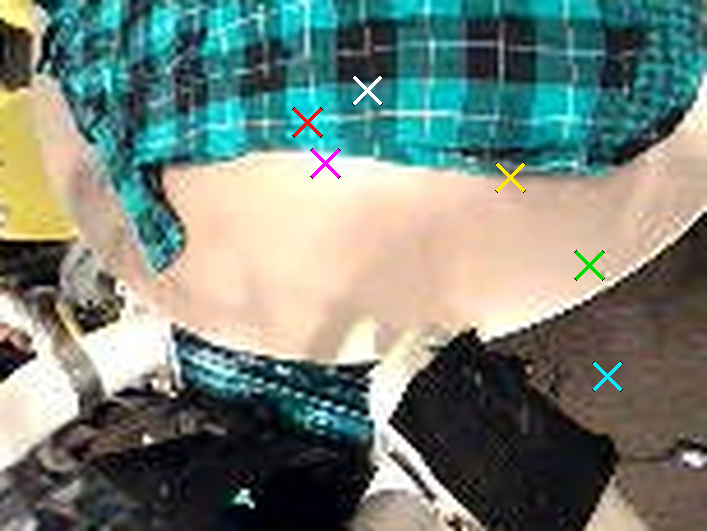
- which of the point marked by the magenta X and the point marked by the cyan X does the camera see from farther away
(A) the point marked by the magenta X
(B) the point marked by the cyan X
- B
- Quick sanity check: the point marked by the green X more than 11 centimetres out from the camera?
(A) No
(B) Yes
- B
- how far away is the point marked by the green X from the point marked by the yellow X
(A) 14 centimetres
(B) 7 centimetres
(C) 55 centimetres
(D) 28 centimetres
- B
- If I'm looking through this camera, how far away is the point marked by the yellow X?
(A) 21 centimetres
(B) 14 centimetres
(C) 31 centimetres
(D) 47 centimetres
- A
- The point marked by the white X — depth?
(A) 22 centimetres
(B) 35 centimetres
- A
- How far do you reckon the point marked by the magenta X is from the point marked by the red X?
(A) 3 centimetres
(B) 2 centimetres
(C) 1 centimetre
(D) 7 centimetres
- A
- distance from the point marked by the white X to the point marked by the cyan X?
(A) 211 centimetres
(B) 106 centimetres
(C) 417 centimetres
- B
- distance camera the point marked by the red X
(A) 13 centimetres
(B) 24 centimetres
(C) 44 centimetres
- B
